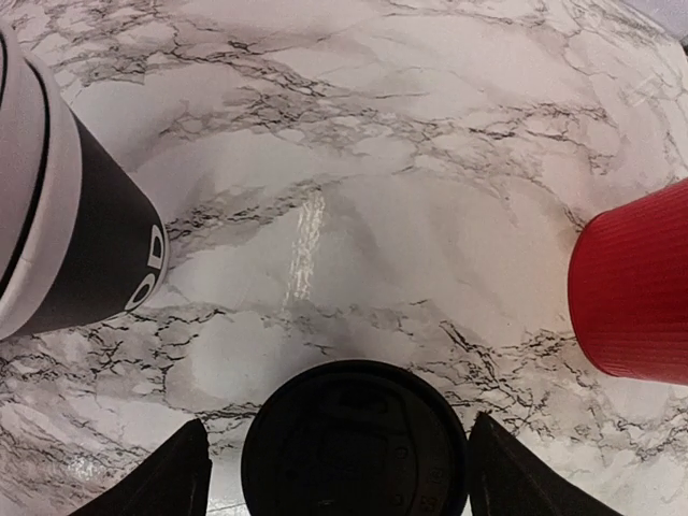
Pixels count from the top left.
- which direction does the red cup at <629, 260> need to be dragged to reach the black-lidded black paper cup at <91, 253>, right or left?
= left
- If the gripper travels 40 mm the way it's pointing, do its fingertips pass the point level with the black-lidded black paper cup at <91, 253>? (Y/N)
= Y.
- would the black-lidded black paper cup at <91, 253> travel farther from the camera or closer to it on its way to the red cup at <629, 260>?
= farther
